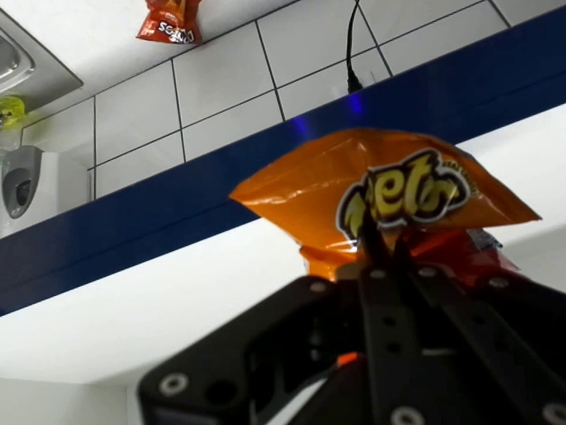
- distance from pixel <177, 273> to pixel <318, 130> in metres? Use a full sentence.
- Between pixel <177, 273> and pixel <318, 130>, the distance is 0.157 meters.
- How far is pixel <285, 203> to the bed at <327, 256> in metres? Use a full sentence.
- I don't see any bed in this image.
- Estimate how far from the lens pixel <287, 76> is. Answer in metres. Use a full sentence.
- Along the camera's viewing axis, pixel <287, 76> is 0.814 meters out.
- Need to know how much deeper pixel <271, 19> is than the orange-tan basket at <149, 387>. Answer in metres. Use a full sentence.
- I don't see any orange-tan basket in this image.
